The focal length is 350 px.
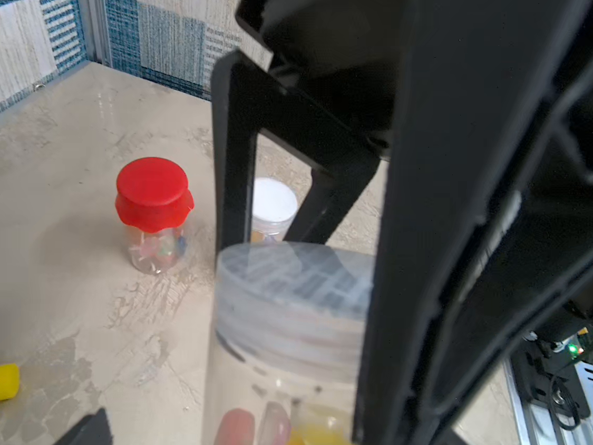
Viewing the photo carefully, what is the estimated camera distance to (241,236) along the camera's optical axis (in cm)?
11.5

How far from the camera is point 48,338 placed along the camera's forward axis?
0.296 metres

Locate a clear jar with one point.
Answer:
(285,345)

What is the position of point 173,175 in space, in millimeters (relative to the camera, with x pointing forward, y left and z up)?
(329, 119, 41)

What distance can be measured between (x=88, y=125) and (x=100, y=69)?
0.558 ft

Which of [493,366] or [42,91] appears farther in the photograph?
[42,91]

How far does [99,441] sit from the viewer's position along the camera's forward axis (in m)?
0.086

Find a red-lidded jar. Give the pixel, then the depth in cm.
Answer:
(153, 213), 30.6 cm

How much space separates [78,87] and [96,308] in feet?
1.342

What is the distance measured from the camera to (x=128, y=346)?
310mm

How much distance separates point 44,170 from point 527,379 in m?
0.603

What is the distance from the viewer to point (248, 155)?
0.358ft

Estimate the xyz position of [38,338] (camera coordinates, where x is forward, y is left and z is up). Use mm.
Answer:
(293, 231, -97)

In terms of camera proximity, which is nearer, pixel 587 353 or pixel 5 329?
pixel 5 329

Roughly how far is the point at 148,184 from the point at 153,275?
0.102 meters

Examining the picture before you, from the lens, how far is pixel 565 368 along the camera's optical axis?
399 mm

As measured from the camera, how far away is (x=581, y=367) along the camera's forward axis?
1.405 ft

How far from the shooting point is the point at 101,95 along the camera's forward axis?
564 millimetres
